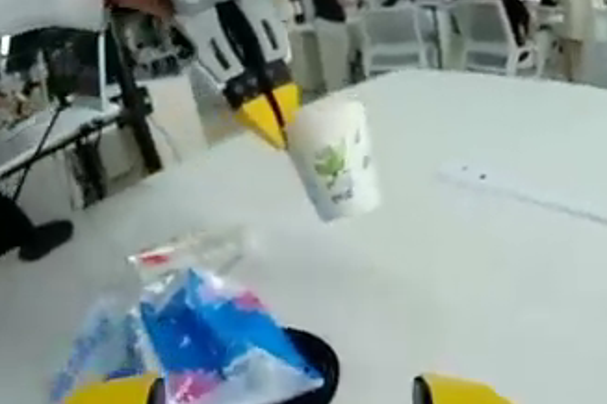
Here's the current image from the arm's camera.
If the paper cup at pixel column 329, row 149 stays put, which way does the blue snack bag at pixel column 227, row 362 go to reach it, right or left? right
For grasp planning: is the width of the paper cup at pixel column 329, row 149 more than 3 cm? yes
If the blue snack bag at pixel column 227, row 362 were slid to the paper cup at pixel column 329, row 149, which way would it move in the image, down or up? up
